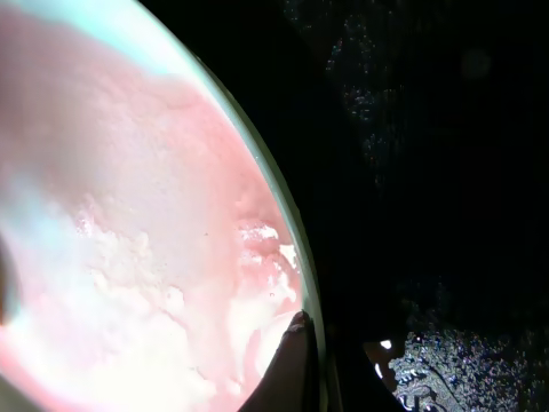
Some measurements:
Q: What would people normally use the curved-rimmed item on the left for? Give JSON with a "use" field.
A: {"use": "serving or holding food"}
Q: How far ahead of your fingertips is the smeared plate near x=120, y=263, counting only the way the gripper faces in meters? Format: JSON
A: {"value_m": 0.026}
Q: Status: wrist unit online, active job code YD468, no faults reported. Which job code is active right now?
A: YD468
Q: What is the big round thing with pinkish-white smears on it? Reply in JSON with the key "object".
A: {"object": "plate"}
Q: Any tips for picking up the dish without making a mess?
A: Hold it by the rim, keeping it level
